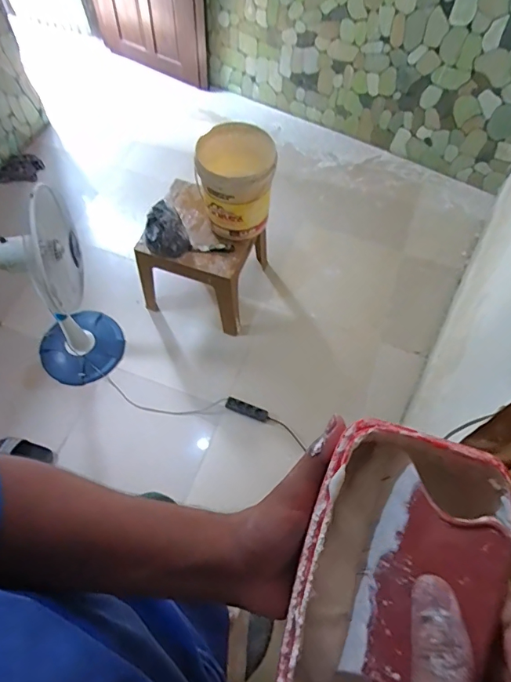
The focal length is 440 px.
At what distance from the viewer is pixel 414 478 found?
9.15 inches

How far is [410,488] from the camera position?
0.762 feet

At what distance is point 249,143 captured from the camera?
169.5cm

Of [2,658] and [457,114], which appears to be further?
[457,114]

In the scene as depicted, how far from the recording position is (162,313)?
2244mm

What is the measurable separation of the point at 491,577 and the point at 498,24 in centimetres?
267.2

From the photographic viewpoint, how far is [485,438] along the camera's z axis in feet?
2.785

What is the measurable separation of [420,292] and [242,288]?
944 mm

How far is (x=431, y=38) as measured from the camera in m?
2.263

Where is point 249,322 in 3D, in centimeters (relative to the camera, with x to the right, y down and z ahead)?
(-3.2, -9.9, 238.0)

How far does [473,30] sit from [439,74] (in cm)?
25.1

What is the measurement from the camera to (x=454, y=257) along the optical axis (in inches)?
96.18

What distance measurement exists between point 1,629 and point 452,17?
2.783 metres

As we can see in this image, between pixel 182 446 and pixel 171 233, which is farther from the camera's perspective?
pixel 182 446

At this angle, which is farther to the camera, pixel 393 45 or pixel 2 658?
pixel 393 45

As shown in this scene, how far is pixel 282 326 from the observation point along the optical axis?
221.1cm

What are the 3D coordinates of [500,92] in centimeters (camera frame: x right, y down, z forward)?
(124.5, -126.5, 224.5)

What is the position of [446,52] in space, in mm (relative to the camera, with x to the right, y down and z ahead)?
(981, -1484, 2269)

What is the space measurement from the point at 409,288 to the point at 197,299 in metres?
1.120

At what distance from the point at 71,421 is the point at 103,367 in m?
0.316

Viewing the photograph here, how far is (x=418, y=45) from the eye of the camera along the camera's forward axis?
90.85 inches

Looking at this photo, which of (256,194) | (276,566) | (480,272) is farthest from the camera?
(480,272)

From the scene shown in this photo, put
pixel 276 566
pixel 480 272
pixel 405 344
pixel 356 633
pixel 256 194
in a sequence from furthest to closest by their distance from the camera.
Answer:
pixel 405 344 > pixel 480 272 > pixel 256 194 > pixel 276 566 > pixel 356 633
